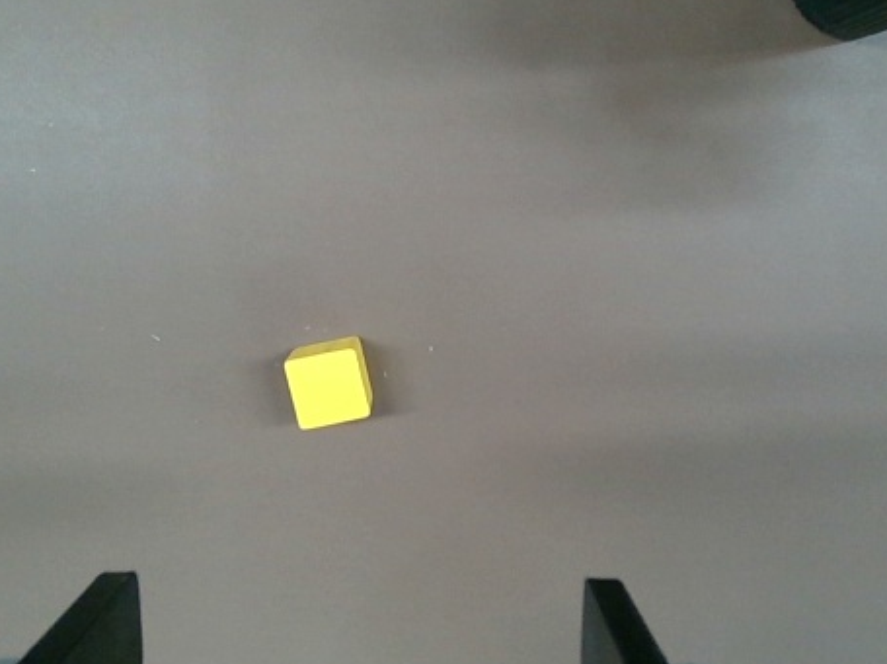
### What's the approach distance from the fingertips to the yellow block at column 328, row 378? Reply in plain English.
The along-axis distance from the fingertips to the yellow block at column 328, row 378 works out to 13.5 inches.

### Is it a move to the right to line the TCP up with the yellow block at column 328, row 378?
Nope

